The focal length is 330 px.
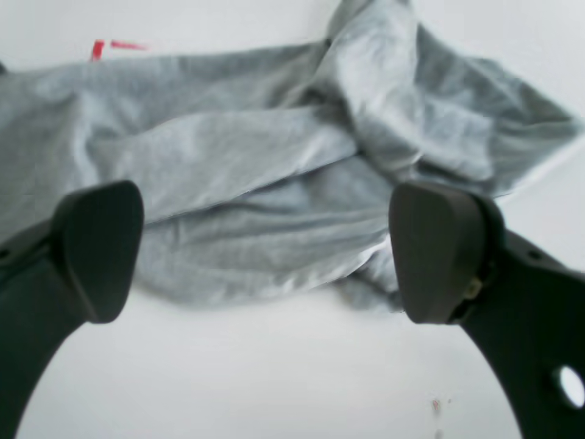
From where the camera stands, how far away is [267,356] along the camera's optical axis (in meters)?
0.231

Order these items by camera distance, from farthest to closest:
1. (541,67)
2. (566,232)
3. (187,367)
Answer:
1. (541,67)
2. (566,232)
3. (187,367)

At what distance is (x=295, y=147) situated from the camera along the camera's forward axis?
27.1 cm

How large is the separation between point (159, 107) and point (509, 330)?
0.301 metres

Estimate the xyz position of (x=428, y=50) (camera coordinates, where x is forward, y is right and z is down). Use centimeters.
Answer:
(35.6, 14.2, -17.7)

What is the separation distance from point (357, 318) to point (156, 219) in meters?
0.168

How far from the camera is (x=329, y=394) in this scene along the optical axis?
0.226 m

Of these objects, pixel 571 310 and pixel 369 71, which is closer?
pixel 571 310

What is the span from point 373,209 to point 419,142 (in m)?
0.080

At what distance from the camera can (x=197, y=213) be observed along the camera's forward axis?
0.257 metres

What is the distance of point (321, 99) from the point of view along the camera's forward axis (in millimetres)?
310

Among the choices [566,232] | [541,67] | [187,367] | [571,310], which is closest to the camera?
[571,310]

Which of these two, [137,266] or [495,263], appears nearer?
[495,263]

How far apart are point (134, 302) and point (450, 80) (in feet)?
1.185

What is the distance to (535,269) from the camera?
6.3 cm

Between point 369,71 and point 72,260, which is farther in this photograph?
point 369,71

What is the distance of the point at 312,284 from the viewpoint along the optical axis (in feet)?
0.801

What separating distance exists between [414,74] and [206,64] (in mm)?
207

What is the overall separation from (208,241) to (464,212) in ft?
0.674

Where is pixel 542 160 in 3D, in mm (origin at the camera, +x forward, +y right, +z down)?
(307, 223, -53)

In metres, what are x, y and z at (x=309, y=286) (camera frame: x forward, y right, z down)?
(0.245, 0.012, 0.050)

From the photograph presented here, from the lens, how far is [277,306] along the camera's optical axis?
0.806 ft

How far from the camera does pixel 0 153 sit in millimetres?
228
